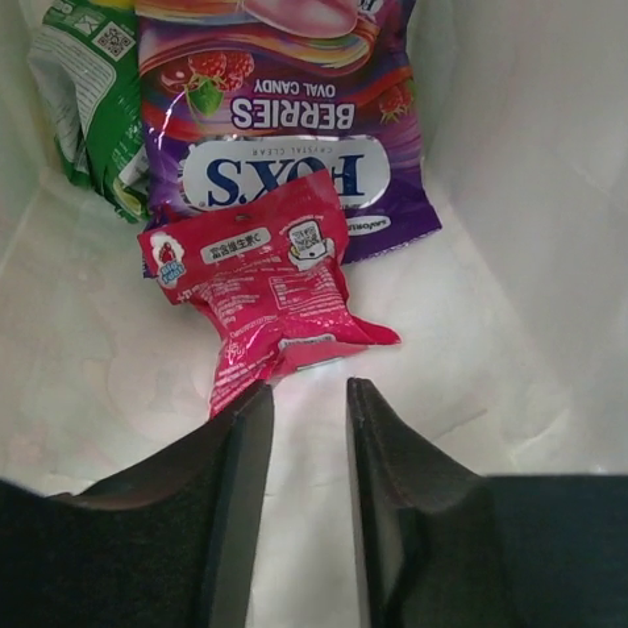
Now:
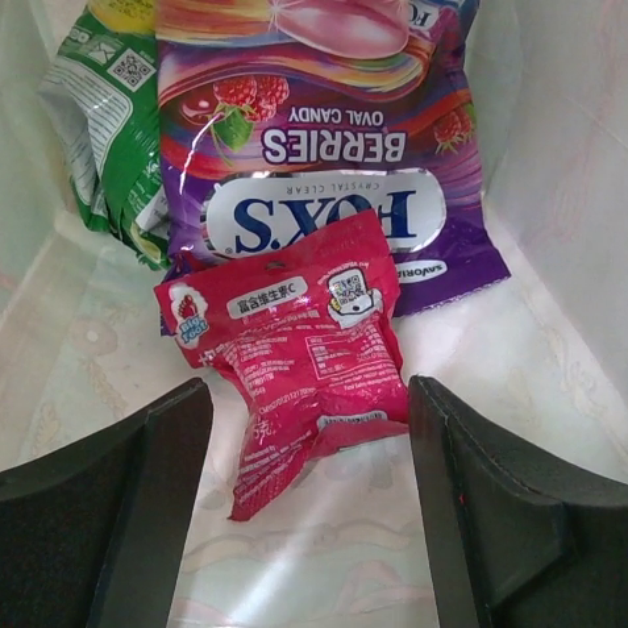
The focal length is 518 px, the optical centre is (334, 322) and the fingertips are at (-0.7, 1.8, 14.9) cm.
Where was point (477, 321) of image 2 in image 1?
[412, 265]
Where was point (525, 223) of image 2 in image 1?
[455, 183]
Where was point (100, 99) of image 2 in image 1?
[86, 66]
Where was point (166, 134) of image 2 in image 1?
[147, 101]
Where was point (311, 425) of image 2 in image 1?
[273, 347]
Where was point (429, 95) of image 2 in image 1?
[375, 71]
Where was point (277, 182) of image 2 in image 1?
[244, 144]
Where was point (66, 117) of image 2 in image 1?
[52, 82]
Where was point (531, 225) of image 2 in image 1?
[459, 185]
